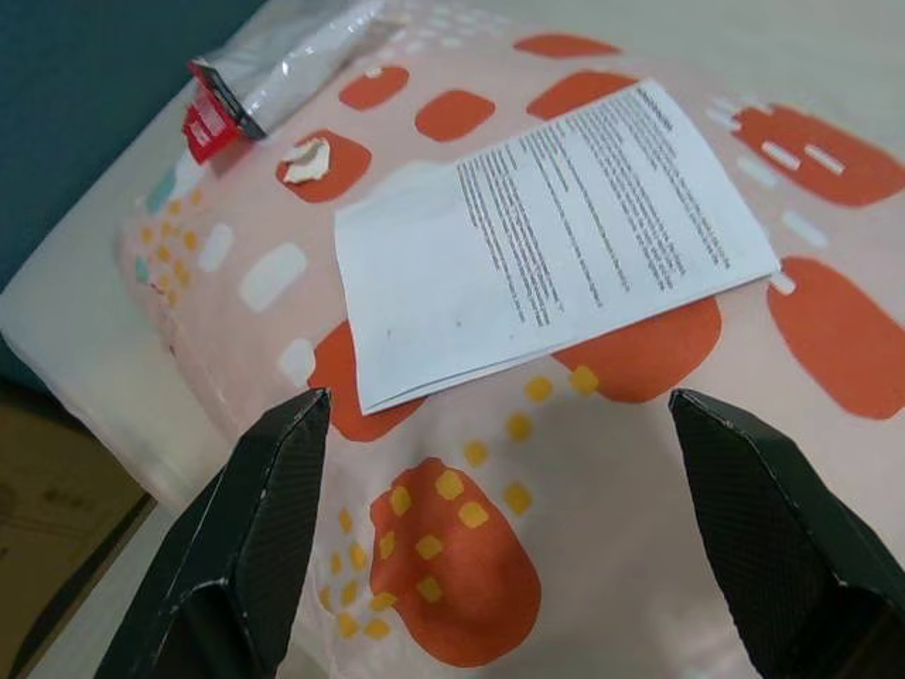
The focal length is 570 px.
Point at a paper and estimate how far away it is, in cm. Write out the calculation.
Pixel: (601, 219)
Edges: (347, 307), (723, 171)
Span in the image = √((723 - 347)² + (307 - 171)²) = 400 px
Actual span ≈ 16.9 cm
Depth = focal length · actual span / span in the image = 570 · 16.9 / 400 = 24.1 cm
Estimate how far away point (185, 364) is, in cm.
35.2
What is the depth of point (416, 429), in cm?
21.4
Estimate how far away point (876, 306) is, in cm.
19.4
